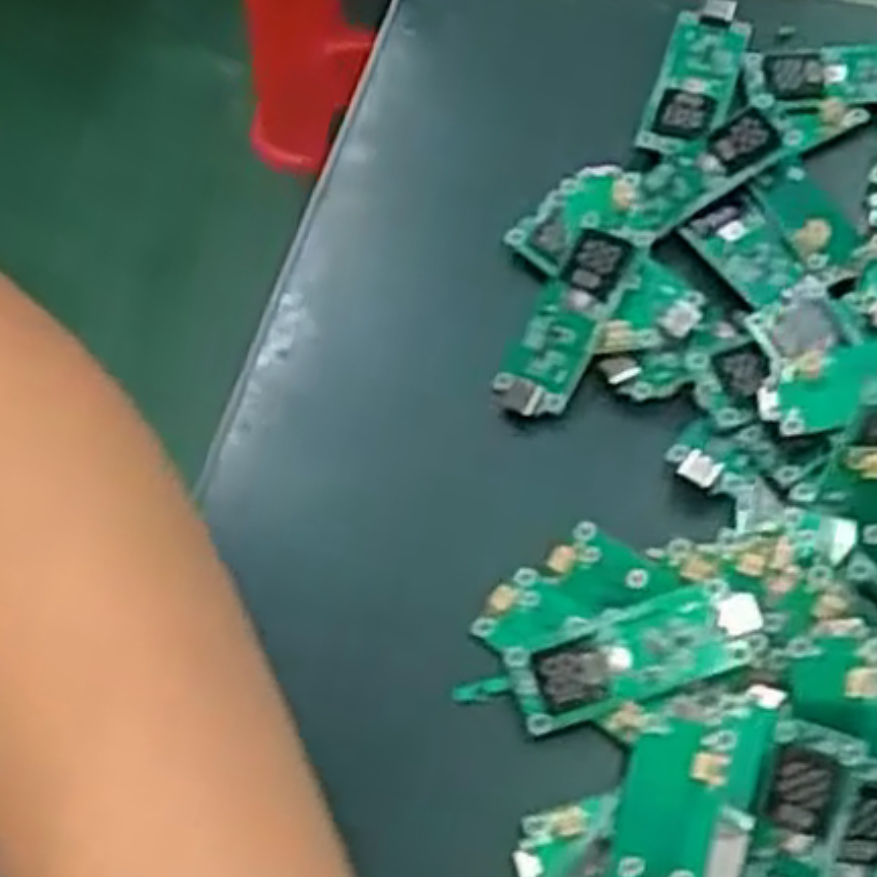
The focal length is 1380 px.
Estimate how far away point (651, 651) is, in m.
0.280
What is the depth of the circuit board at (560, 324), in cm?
31.9
